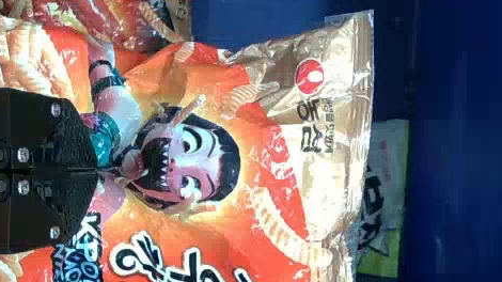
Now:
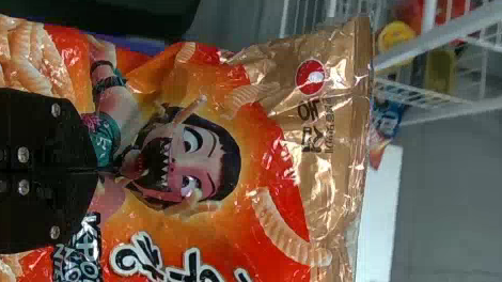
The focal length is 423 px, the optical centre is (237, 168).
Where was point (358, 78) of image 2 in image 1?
moved
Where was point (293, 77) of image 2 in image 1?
moved
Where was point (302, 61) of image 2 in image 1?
moved
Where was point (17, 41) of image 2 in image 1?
moved
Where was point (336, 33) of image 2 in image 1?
moved
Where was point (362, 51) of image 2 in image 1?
moved
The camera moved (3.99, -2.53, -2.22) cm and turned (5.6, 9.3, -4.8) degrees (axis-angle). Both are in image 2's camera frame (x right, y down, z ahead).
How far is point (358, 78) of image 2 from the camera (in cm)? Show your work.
In image 1: it moved, so can't triangulate
Estimated depth ≈ 17.6 cm
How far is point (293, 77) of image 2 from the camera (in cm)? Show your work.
In image 1: it moved, so can't triangulate
Estimated depth ≈ 18.1 cm
